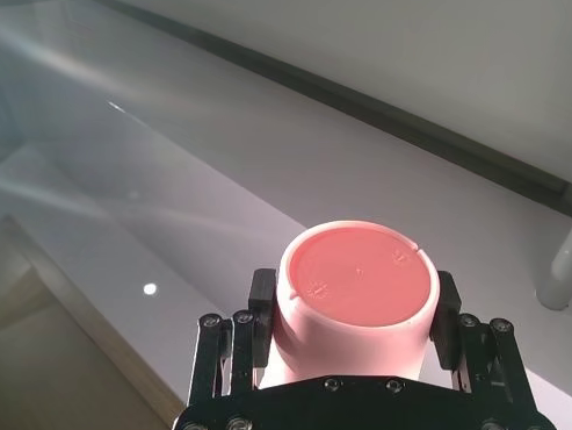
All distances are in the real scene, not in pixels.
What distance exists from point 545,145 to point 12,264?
1562mm

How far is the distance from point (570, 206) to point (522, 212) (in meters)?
0.106

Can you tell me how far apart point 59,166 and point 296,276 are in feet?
5.919

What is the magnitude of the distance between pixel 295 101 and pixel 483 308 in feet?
2.287

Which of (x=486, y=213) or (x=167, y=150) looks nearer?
(x=486, y=213)

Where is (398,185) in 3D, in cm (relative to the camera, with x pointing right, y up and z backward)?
(22.1, 5.8, -88.6)

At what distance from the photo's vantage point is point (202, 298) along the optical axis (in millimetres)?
1344

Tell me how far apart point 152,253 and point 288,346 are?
1396 millimetres

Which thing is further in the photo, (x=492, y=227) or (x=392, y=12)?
(x=392, y=12)

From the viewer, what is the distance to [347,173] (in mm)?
914

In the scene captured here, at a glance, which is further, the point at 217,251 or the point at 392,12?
the point at 217,251

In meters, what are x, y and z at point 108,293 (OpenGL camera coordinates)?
(-0.527, -0.234, -1.393)

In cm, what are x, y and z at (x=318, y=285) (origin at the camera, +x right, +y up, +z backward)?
(1.0, -2.2, -14.3)

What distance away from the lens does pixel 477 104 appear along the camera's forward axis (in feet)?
2.734

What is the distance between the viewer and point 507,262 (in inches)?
28.59

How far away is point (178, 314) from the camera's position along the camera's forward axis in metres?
1.311

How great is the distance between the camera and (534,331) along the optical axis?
0.619 m

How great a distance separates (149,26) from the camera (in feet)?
5.039

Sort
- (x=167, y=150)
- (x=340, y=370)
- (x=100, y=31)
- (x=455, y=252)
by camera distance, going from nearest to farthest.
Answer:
(x=340, y=370) → (x=455, y=252) → (x=167, y=150) → (x=100, y=31)

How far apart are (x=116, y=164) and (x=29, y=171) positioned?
2.522ft

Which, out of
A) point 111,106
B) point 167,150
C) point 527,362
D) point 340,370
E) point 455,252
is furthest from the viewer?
point 111,106

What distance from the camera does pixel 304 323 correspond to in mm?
138

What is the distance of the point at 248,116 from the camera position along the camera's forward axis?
1083 mm
